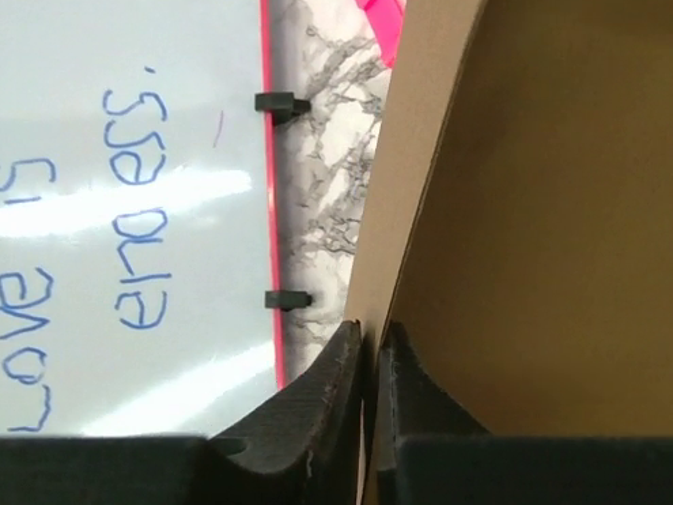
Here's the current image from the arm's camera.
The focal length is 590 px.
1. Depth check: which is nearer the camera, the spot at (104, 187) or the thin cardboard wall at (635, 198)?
thin cardboard wall at (635, 198)
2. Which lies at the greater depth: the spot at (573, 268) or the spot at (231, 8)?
spot at (231, 8)
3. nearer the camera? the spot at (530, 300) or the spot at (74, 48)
spot at (530, 300)
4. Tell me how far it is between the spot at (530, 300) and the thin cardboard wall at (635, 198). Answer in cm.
5.1
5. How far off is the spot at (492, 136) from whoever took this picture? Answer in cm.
17.6
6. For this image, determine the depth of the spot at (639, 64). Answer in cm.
17.9
